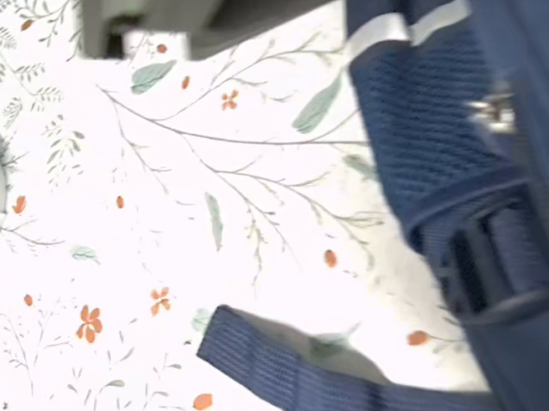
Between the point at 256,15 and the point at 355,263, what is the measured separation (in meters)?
0.125

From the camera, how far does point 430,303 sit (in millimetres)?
224

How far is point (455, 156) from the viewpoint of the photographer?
184 mm

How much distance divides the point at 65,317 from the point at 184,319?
0.256 feet

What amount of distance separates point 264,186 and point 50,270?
138 millimetres

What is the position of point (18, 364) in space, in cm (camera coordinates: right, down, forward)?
(-14.4, 8.4, 30.7)

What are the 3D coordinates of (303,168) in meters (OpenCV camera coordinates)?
(0.013, -0.015, 0.268)

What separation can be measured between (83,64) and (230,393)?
22.0cm

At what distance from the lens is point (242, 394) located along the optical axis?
0.804 ft

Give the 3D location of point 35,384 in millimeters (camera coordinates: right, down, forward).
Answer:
(-131, 92, 297)

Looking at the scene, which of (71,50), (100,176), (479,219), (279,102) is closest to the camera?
(479,219)

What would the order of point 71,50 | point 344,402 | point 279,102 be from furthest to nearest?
point 71,50 > point 279,102 > point 344,402

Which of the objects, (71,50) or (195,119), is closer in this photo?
(195,119)

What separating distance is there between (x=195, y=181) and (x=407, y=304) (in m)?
0.125

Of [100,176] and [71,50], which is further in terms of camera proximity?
[71,50]

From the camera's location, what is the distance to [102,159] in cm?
32.6

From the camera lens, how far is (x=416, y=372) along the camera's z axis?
0.714 ft

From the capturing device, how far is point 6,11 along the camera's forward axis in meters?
0.414

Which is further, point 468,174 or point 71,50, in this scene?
point 71,50

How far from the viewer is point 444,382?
0.696ft

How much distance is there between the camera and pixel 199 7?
0.116 metres

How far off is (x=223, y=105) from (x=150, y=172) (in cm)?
5.2

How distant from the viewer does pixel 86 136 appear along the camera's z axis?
13.32 inches
